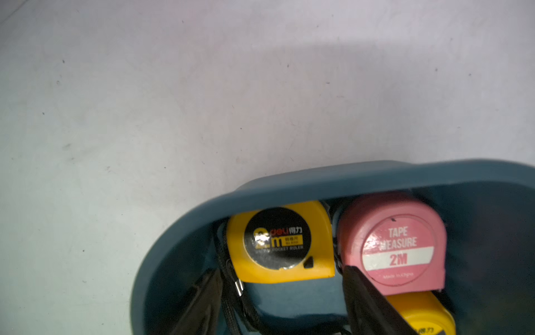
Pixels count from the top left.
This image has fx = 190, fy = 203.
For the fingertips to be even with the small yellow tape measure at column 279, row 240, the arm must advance 7 mm.
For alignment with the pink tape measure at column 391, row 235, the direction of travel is right.
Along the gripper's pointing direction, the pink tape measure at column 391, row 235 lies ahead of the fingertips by 13 mm.
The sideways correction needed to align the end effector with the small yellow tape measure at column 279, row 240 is 3 mm right.
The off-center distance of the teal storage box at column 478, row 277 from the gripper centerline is 111 mm right.
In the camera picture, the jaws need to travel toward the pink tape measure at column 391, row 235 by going up.
